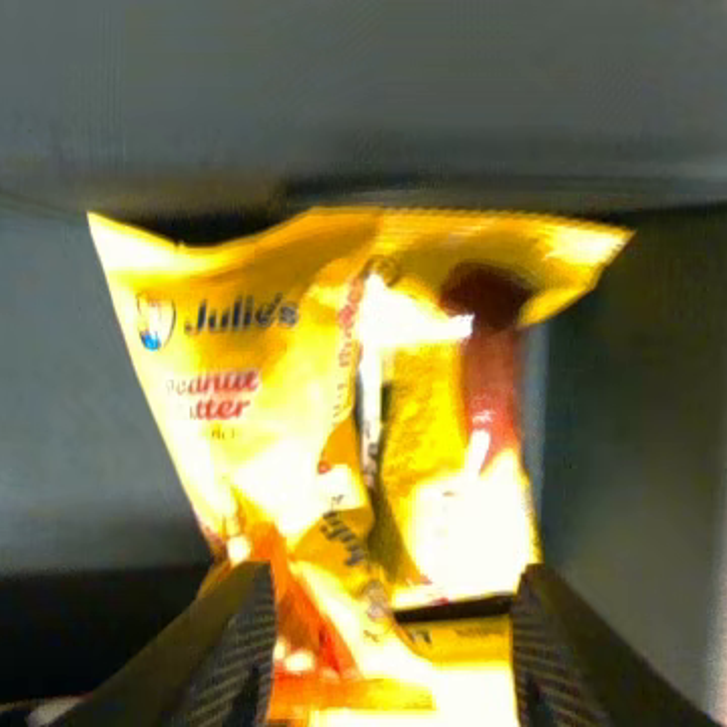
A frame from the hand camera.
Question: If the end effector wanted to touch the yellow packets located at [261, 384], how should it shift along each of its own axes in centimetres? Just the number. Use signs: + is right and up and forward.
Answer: -2.4, +1.2, +4.3

